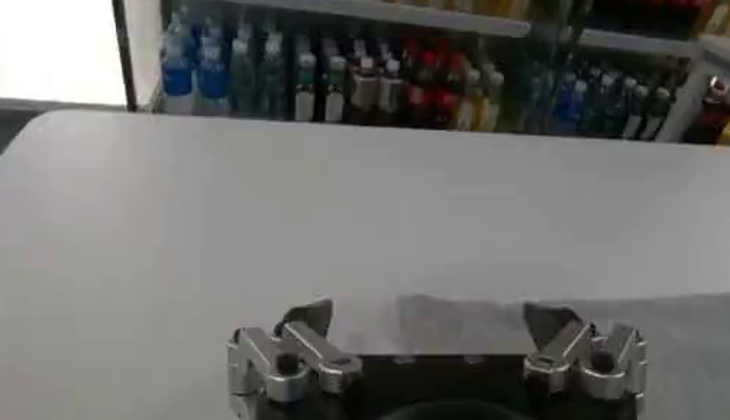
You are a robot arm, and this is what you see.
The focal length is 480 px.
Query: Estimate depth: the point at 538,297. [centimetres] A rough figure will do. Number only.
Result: 28
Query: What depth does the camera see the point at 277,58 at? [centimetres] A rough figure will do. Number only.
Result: 110
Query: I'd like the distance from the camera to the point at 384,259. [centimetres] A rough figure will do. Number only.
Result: 29
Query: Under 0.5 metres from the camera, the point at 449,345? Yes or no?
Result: yes
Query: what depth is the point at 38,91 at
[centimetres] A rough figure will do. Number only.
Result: 167
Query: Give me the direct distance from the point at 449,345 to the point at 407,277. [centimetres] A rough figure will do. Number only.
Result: 5
